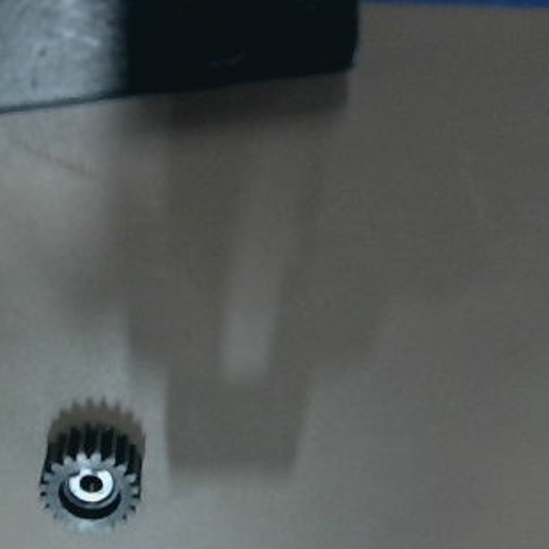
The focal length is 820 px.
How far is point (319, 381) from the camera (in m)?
0.17
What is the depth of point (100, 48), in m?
0.13
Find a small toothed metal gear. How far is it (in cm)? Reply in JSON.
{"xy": [92, 463], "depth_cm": 16.8}
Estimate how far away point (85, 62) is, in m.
0.13
